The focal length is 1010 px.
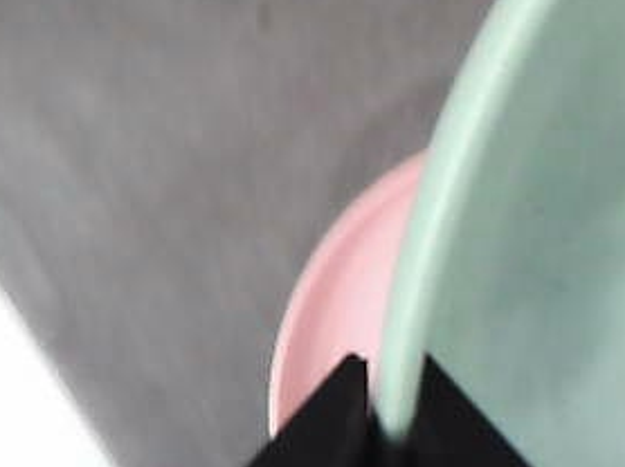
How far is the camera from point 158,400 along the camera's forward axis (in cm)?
40.5

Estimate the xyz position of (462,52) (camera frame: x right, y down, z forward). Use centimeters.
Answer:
(6.0, -7.3, 40.1)

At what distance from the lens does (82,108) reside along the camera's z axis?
0.428m

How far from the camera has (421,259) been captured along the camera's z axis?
101mm

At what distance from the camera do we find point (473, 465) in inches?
3.68

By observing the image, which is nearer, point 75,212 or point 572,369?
point 572,369

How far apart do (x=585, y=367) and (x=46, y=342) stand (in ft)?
1.037

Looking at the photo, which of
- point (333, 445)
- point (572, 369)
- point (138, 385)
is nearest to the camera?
point (333, 445)

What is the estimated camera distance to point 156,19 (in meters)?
0.428

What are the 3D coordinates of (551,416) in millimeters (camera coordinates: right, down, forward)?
(31, 24, 134)

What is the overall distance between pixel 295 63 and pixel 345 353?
0.121 metres

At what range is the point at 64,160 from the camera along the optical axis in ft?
1.398

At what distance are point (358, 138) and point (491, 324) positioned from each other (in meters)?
0.285

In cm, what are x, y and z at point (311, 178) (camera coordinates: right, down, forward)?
(0.0, -2.2, 40.6)

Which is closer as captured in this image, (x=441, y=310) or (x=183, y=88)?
(x=441, y=310)

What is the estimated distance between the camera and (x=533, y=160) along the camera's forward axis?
11.7 centimetres

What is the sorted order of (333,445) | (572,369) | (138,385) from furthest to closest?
(138,385) > (572,369) > (333,445)

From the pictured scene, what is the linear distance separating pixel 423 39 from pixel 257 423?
6.49 inches

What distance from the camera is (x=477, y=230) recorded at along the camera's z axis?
4.56 inches

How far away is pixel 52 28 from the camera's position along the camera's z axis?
1.428 feet

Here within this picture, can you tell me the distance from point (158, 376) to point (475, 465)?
32.3 centimetres

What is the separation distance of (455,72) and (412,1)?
36 mm
